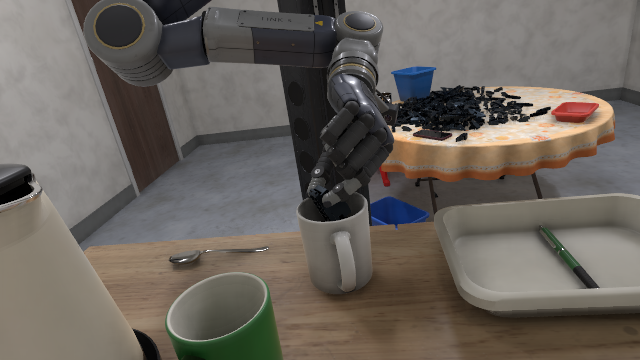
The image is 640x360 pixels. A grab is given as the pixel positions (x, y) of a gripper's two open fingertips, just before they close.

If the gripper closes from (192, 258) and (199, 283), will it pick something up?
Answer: No

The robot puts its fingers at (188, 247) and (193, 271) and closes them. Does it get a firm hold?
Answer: Yes

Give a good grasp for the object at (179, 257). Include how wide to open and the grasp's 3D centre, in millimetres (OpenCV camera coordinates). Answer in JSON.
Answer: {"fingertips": [[187, 248], [189, 272]], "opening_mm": 66, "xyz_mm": [-185, 112, 531]}

